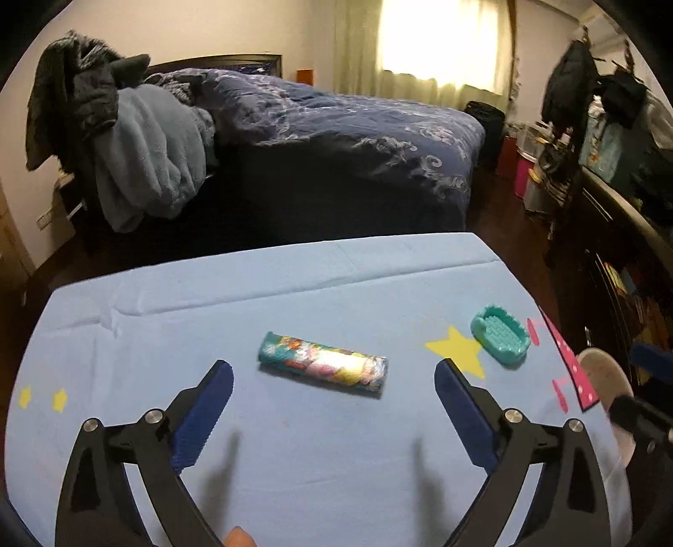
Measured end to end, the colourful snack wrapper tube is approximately 0.078 meters.
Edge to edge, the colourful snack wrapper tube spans 0.021 meters.
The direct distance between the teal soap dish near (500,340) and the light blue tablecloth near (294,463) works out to 0.167 meters.
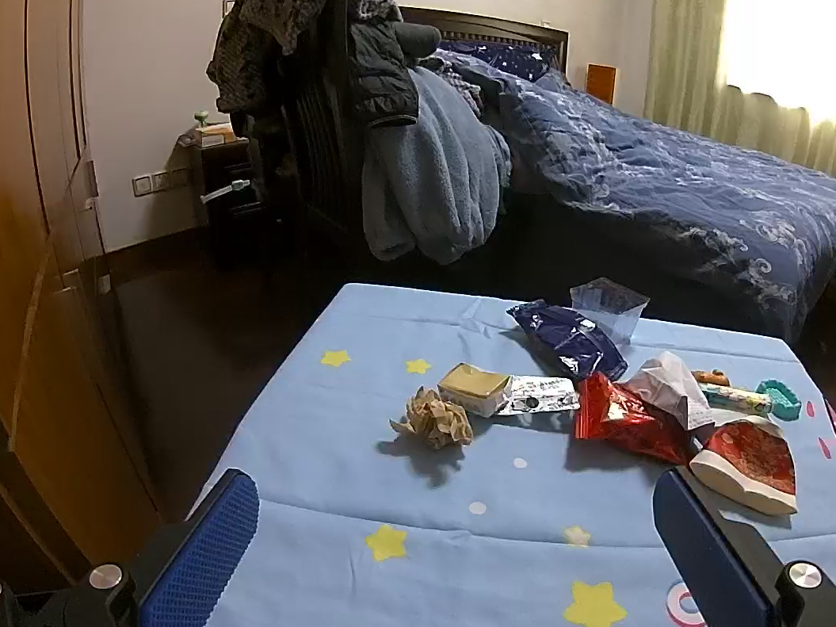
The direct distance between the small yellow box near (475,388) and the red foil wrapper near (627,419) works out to 0.121 meters.
